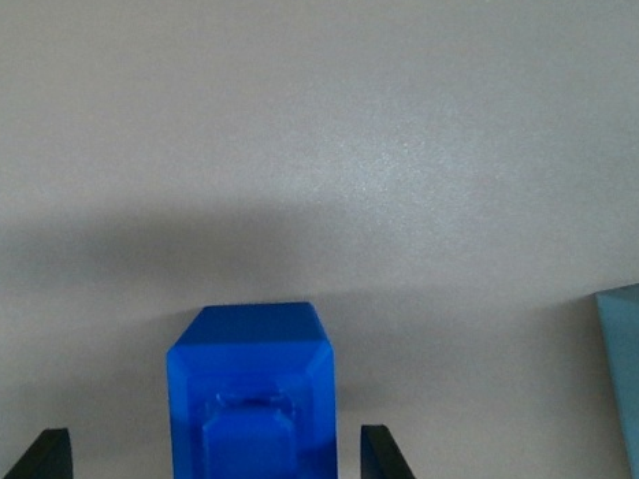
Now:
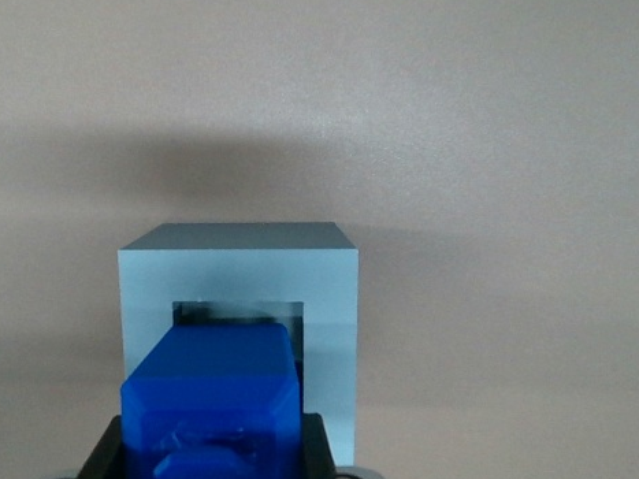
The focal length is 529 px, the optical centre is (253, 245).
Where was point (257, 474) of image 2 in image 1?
moved
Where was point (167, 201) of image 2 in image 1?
[591, 274]
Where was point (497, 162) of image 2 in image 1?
out of view
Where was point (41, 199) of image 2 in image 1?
[425, 305]
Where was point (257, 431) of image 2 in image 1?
moved
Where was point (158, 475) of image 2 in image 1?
on the gripper
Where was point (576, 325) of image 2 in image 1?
out of view
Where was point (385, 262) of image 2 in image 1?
out of view
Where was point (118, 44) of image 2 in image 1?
[492, 89]
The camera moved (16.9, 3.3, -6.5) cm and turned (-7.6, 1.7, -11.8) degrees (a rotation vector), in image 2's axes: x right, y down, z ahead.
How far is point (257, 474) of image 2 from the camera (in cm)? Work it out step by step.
Match in image 1: it moved, so can't triangulate
Depth by eye ≈ 12.7 cm
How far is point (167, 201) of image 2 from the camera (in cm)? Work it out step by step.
Match in image 1: (591, 274)
Lens distortion: small
With the camera's turn undone = (591, 274) rotated by (7.6, -1.7, 11.8) degrees = (562, 270)
Shift in x = 562 - 167 = 395 px
Pixels from centre = 562 - 253 = 309 px
Depth = (focal length * move right - pixels from centre * move ahead) / shift = (529 * 16.9 - 309 * (-6.5)) / 395 = (8940.1 - (-2008.5)) / 395 = 10948.6 / 395 = 27.7 cm
